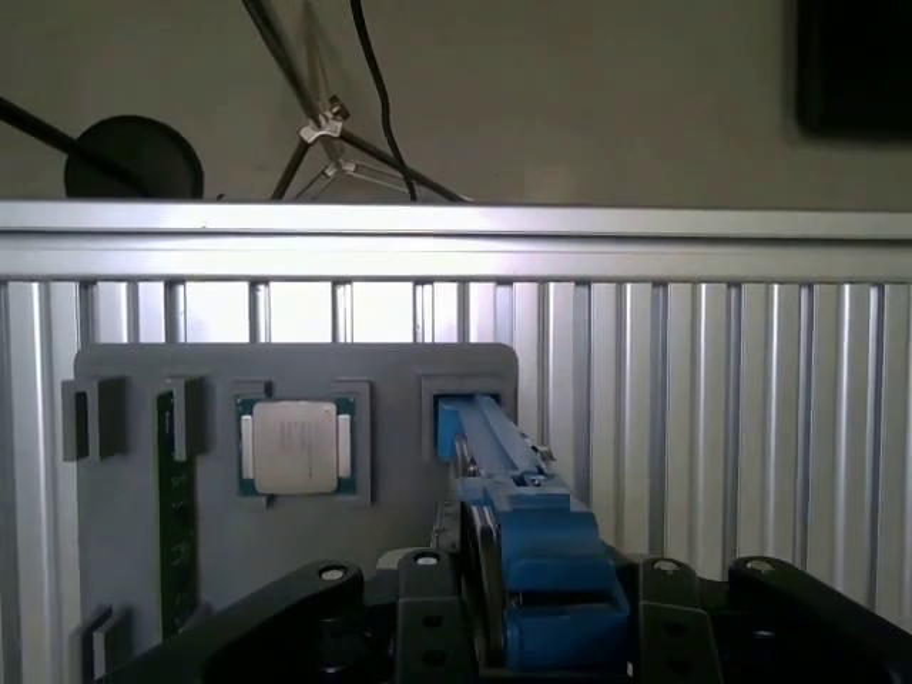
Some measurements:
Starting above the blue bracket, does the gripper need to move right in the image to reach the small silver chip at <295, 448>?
no
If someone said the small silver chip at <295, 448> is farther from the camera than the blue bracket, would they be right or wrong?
right
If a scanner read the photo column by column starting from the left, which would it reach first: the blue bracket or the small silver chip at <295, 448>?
the small silver chip
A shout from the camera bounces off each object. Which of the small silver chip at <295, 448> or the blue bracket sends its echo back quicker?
the blue bracket
